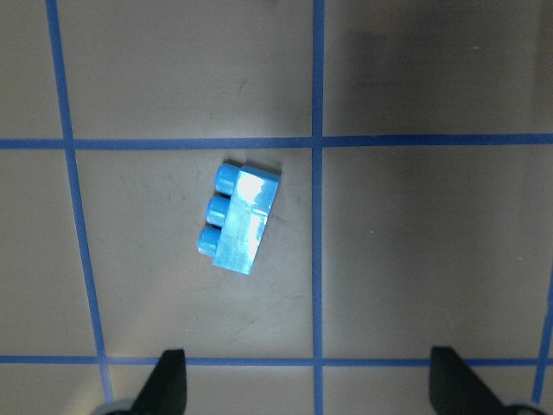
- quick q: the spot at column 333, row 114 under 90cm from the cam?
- Yes.
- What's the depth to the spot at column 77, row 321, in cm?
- Roughly 43.9cm.
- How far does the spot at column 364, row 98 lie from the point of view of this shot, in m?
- Roughly 0.367m.
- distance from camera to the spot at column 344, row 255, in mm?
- Roughly 407mm.
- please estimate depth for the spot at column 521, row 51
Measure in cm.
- Roughly 35.2cm.
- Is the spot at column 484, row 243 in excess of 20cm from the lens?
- Yes.
